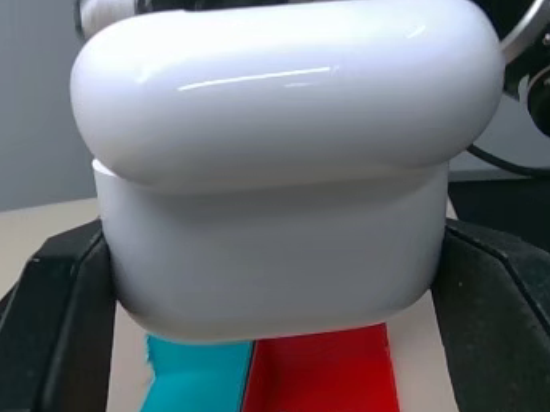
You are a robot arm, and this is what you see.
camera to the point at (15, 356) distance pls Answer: about 6.2cm
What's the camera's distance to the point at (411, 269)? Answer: about 9.2cm
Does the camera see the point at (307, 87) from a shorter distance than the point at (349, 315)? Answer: yes
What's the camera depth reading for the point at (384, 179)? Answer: about 8.6cm
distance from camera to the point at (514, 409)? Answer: about 7.4cm
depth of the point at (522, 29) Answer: about 32.4cm
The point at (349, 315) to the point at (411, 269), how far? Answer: about 1.1cm
